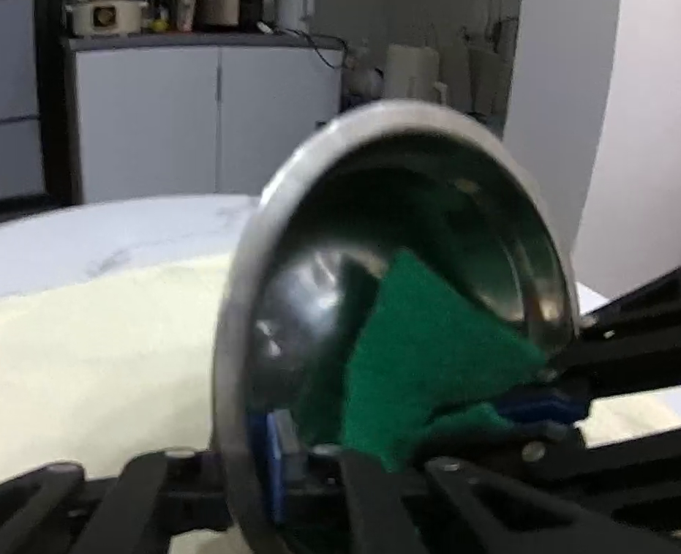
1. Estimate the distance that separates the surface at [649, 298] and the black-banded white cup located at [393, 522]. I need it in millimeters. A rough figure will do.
I don't see the black-banded white cup anywhere in the frame.
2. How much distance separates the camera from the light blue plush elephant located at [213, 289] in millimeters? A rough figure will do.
The camera can't see the light blue plush elephant from here.
3. So how far away from us is the bowl located at [314, 301] in this picture in millimeters? A rough figure will do.
175 millimetres
